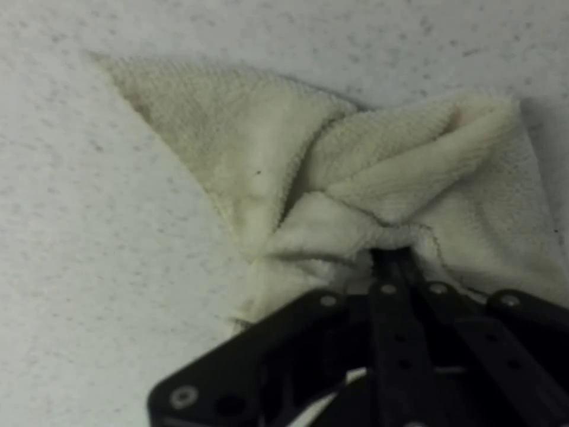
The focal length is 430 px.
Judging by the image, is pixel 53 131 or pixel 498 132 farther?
pixel 53 131

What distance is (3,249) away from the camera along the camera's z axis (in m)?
0.192

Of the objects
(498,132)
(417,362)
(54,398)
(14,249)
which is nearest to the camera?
(417,362)

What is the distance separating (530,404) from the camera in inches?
2.89

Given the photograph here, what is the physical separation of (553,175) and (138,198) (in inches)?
6.17

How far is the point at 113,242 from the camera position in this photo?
185 millimetres

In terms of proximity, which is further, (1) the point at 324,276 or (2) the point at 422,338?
(1) the point at 324,276

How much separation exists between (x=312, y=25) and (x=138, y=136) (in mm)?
73

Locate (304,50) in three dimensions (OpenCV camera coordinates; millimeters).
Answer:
(7, -54, 144)

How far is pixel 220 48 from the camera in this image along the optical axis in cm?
14.6

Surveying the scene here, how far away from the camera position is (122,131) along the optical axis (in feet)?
0.530

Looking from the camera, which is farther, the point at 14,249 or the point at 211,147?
the point at 14,249

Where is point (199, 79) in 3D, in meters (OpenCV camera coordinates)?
(-0.028, -0.044, 0.145)

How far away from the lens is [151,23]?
0.473 ft

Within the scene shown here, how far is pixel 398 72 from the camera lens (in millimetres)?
144

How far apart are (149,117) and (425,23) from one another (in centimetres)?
9.6

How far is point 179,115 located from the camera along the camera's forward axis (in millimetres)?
149

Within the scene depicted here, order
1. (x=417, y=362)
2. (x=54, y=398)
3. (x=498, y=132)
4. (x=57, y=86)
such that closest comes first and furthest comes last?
(x=417, y=362), (x=498, y=132), (x=57, y=86), (x=54, y=398)

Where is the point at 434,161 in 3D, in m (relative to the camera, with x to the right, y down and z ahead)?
(0.048, -0.017, 0.138)

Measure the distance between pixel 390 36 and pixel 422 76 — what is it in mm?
17

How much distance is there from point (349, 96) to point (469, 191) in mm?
53

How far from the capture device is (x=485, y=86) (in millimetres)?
143

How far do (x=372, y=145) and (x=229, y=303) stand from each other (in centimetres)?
9.6
